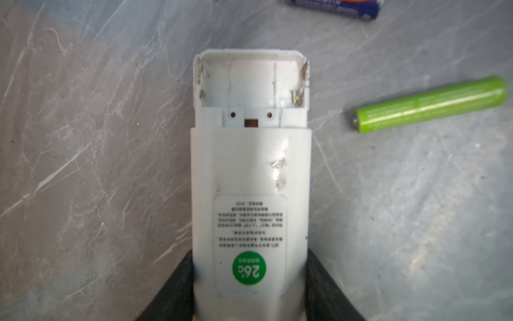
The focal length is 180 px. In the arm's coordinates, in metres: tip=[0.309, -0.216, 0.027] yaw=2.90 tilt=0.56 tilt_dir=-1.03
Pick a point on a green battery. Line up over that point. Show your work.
Green battery: at (380, 117)
Where the gripper would land: (248, 261)
Offset right in the image ≈ 0.056 m
Offset up in the image ≈ 0.067 m
Image right, in the arm's axes = (cos(yaw), sin(yaw)) = (cos(2.90), sin(2.90)) = (-0.971, 0.239)
Image up, in the arm's axes = (-sin(yaw), cos(yaw)) = (-0.239, -0.971)
Move = offset right × image right + offset up × image up = 0.056 × (-0.971, 0.239) + 0.067 × (-0.239, -0.971) = (-0.070, -0.052) m
Target = tip + move = (0.309, -0.216) + (-0.070, -0.052) = (0.239, -0.268) m
Distance to move = √((-0.070)² + (-0.052)²) = 0.087 m
Already lined up (within 0.02 m)? 0.087 ≥ 0.02, so no
